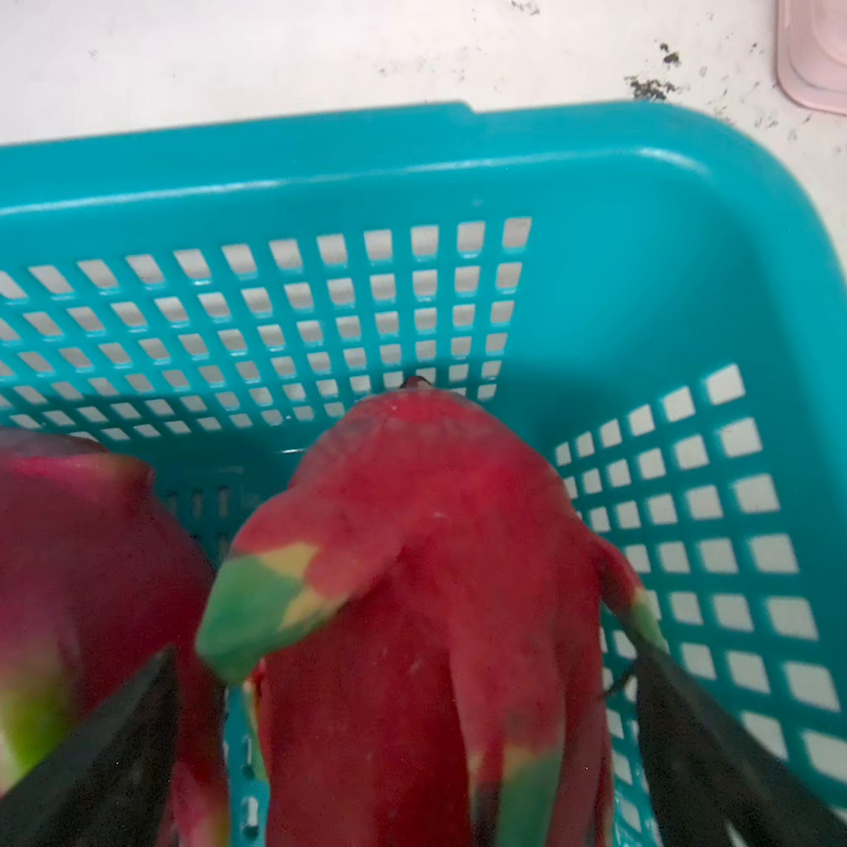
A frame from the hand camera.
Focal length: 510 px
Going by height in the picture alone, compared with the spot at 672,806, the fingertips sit higher.
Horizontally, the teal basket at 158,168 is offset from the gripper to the left.
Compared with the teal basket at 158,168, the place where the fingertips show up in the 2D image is lower.
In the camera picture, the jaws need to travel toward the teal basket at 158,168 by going up.
